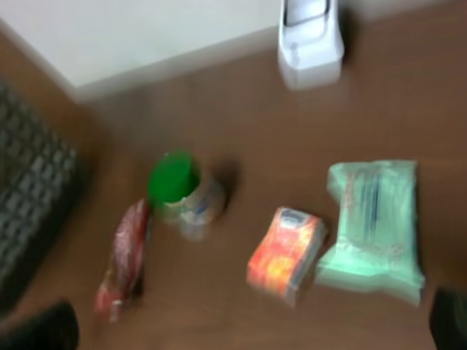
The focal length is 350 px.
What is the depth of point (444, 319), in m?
0.088
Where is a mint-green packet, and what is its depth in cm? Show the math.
Pixel: (368, 263)
Edges: (369, 291), (384, 160)
Span in the image = sqrt((384 - 369)**2 + (291 - 160)**2) = 132 px
Physical span ~ 12.3 cm
Depth = focal length * physical span / span in the image = 350 * 12.3 / 132 = 32.6 cm
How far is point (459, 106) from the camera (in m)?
0.362
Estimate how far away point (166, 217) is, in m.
0.501
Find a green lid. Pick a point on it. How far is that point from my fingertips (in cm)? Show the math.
Where the fingertips would meet: pixel (245, 322), depth ~ 9.5 cm
Green lid: pixel (173, 180), depth ~ 40.6 cm
Forward = object depth - fingertip depth = 40.6 - 9.5 = 31.1 cm
Right of the fingertips ~ -8.3 cm
Down from the fingertips ~ -5.0 cm
Distance = sqrt(forward**2 + right**2 + down**2) = sqrt(31.1**2 + (-8.3)**2 + (-5.0)**2) = 32.6 cm
